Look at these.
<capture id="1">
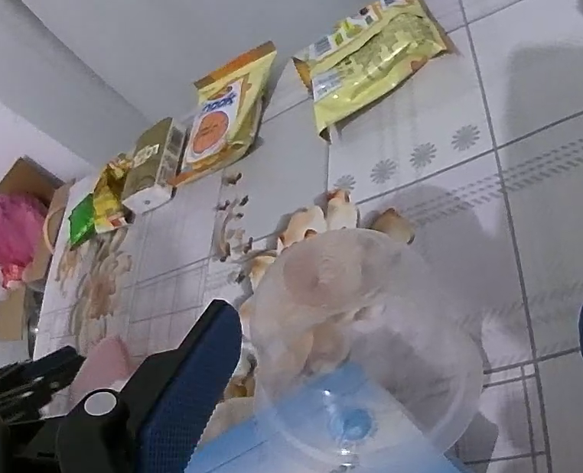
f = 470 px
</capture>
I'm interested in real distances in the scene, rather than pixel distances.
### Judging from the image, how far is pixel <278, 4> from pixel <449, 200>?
roughly 78 centimetres

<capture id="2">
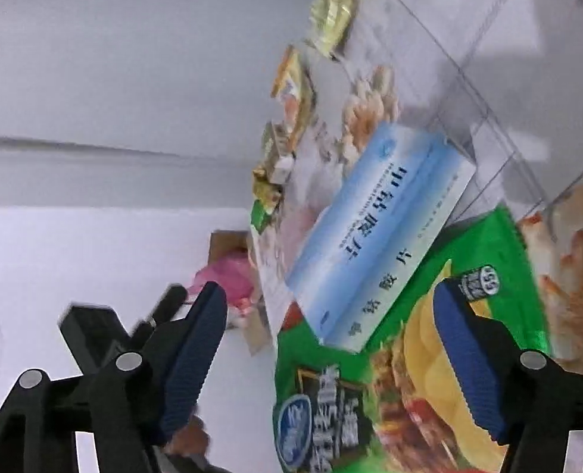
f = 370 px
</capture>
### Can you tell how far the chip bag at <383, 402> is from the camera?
Roughly 18 centimetres from the viewpoint.

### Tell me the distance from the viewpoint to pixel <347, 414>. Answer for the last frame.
20 centimetres.

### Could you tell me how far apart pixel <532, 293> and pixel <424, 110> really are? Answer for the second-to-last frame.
Just about 12 centimetres.

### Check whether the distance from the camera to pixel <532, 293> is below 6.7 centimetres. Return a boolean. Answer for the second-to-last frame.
false

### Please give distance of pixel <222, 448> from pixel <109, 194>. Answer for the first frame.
Somewhere around 34 centimetres.

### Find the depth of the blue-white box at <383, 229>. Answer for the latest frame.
Roughly 19 centimetres from the viewpoint.

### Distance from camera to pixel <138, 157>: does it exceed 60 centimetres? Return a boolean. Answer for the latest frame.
true

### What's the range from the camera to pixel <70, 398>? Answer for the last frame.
Close to 7 centimetres.

